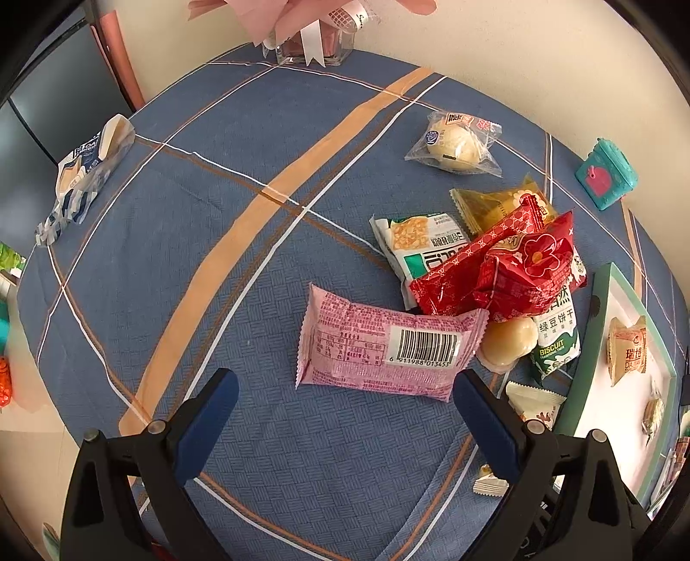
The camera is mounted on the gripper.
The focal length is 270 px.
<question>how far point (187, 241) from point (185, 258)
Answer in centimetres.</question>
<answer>1.6 centimetres</answer>
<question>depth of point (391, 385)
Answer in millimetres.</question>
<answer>136 millimetres</answer>
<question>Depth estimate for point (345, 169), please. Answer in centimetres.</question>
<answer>21.4 centimetres</answer>
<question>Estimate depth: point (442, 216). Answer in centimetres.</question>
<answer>17.3 centimetres</answer>
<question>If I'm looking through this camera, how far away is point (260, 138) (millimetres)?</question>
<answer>227 millimetres</answer>
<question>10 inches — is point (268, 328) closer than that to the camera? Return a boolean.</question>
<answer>true</answer>
